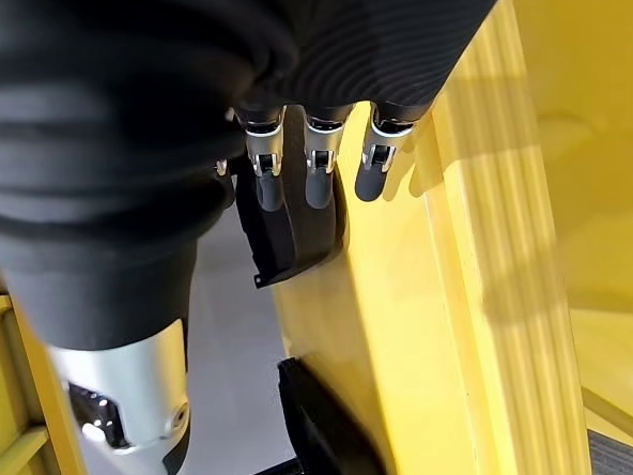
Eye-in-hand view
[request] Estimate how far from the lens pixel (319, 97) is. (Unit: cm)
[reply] 8.6 cm.
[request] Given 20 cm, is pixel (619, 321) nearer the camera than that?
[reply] No.
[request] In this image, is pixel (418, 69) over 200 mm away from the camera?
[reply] No.
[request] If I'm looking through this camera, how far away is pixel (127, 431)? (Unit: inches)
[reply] 2.8 in.
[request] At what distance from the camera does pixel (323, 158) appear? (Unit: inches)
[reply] 5.9 in.
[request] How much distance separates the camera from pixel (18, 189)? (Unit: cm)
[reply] 4.5 cm.
